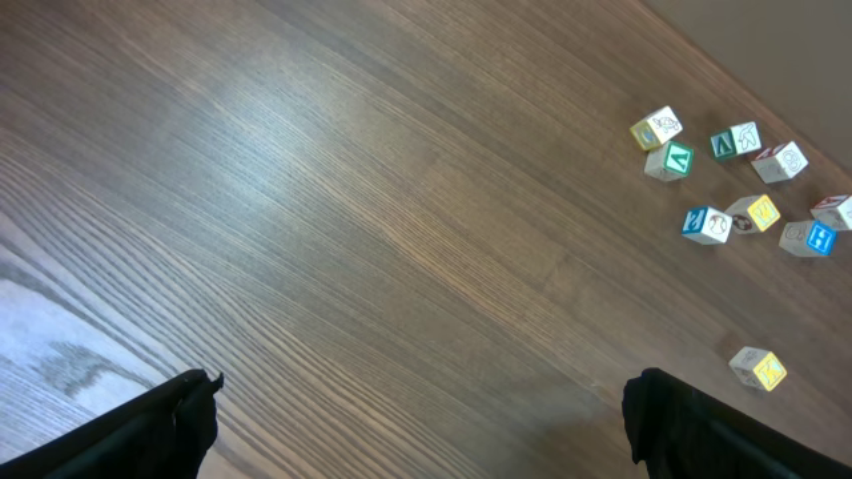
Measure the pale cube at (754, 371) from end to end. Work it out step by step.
Real span ≈ 4.2 cm
Edge pixels: (743, 382), (773, 353)
Span in the image = √((773 - 743)² + (382 - 353)²) = 42 px
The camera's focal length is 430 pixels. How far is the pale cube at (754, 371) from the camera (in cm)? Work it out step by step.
Distance = focal length · real span / span in the image = 430 · 4.2 / 42 = 43.0 cm
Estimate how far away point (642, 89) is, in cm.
47.9
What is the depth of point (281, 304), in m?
0.402
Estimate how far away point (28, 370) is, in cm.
36.9
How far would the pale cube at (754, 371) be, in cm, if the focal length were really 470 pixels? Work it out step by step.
Distance = focal length · real span / span in the image = 470 · 4.2 / 42 = 47.0 cm
